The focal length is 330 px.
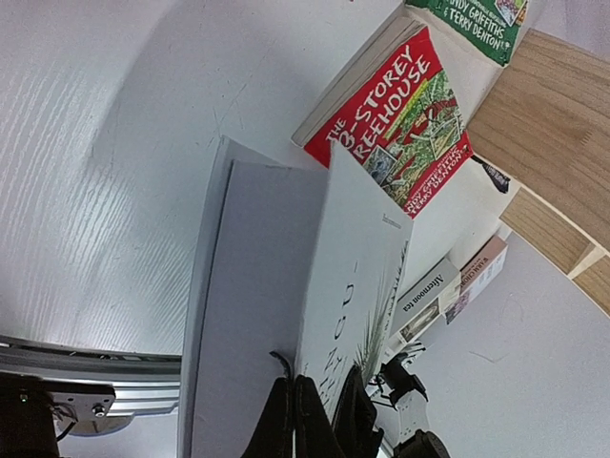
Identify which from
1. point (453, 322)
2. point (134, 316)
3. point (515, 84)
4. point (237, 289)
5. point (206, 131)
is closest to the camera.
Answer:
point (237, 289)

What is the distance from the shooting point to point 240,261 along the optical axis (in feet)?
0.357

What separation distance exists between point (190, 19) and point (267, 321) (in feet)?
0.504

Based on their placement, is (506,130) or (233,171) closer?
(233,171)

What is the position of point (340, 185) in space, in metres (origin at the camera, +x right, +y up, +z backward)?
(0.015, 0.013, -0.110)

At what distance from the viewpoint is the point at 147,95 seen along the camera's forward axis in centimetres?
15.7

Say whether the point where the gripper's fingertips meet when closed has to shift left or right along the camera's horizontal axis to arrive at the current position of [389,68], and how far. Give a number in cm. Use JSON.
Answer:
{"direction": "right", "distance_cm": 6.6}

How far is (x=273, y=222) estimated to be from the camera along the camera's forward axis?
0.350ft

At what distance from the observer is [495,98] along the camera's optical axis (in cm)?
31.8

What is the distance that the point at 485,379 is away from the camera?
0.751 m

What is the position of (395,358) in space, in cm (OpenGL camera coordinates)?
(25.8, -35.1, -77.2)

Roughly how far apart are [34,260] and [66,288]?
36 millimetres

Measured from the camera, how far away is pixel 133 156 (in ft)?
0.570

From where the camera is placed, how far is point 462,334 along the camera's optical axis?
0.832 meters

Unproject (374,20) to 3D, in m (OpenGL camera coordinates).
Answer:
(0.056, 0.145, -0.197)

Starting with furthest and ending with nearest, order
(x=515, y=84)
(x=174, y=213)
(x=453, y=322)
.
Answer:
(x=453, y=322), (x=515, y=84), (x=174, y=213)

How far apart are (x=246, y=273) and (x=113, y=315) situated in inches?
7.75

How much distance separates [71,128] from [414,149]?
0.885 feet

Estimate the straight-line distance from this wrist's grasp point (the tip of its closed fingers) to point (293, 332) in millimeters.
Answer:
19

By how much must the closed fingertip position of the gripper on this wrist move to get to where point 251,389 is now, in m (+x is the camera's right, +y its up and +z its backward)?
(-0.015, -0.004, -0.007)

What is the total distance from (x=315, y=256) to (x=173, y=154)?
13.2cm

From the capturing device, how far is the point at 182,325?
0.947 ft

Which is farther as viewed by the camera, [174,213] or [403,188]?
[403,188]

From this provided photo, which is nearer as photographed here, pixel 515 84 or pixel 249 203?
pixel 249 203

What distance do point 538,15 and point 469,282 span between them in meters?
0.557

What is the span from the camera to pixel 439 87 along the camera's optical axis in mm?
243

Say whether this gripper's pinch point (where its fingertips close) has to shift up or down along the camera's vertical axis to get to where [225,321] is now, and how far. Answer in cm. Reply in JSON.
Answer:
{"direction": "up", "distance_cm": 1.9}
